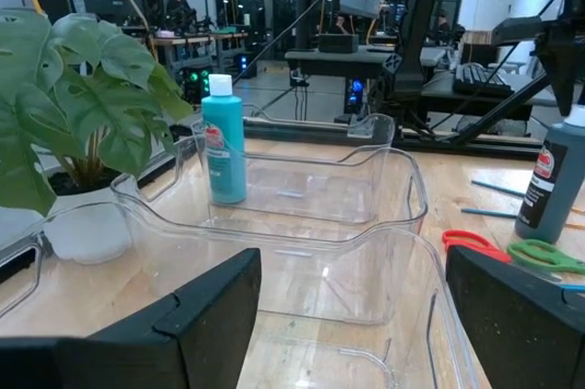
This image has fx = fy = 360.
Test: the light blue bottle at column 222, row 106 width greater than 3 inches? Nope.
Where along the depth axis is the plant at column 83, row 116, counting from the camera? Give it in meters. 0.252 meters, roughly.
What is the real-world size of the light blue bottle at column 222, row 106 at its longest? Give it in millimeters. Around 165 millimeters, longest side.
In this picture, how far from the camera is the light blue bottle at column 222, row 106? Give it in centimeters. Approximately 42.1 centimeters.
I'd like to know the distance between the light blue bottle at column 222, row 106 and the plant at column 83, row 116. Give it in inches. The distance is about 7.3 inches.
